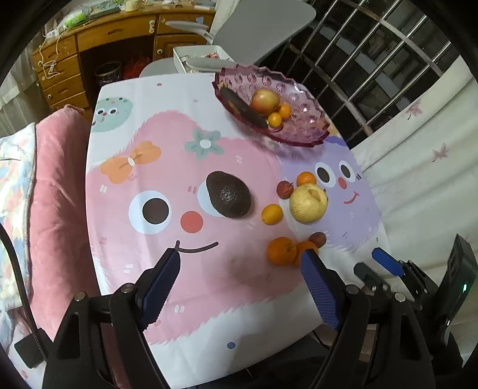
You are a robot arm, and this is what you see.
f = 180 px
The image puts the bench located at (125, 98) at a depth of 0.31 m.
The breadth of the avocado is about 0.06 m.
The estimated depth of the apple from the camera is 0.34 m.
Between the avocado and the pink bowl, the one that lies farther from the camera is the pink bowl.
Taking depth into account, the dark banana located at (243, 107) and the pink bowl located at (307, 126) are 0.18 m apart.
